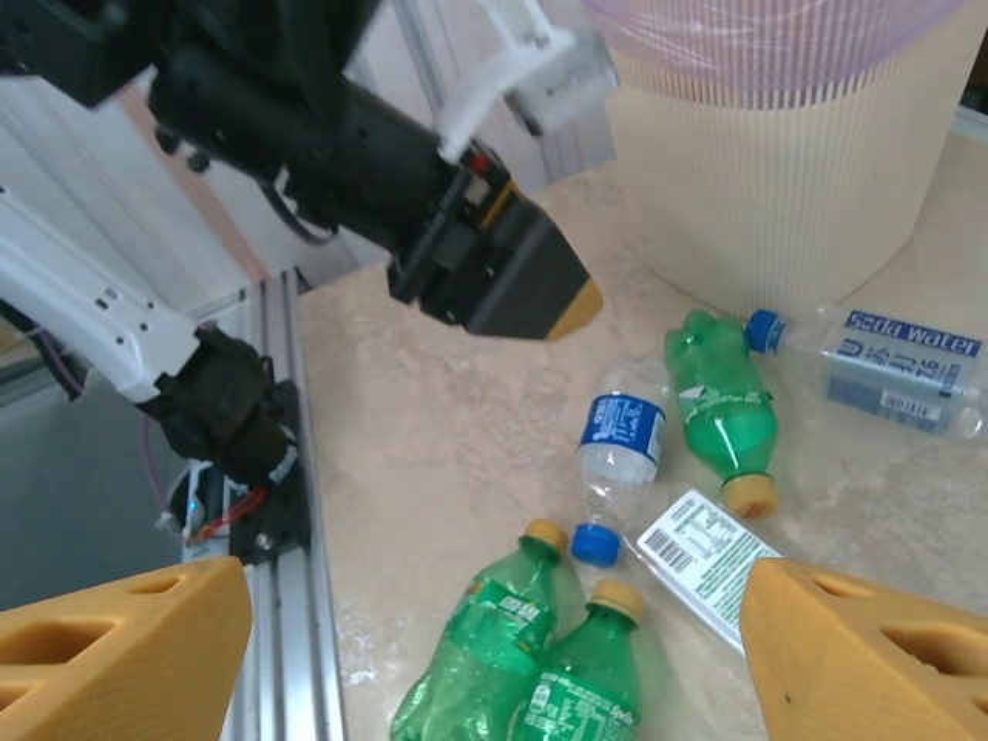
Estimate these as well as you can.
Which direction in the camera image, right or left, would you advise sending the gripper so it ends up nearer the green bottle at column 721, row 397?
right
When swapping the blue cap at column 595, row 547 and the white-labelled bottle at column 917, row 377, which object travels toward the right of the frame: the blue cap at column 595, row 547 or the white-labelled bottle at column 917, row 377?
the blue cap
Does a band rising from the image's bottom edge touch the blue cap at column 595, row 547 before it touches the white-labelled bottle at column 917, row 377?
yes
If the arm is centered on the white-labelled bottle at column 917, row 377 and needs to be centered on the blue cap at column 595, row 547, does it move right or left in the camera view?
left
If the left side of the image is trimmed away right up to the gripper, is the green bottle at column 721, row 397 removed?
no
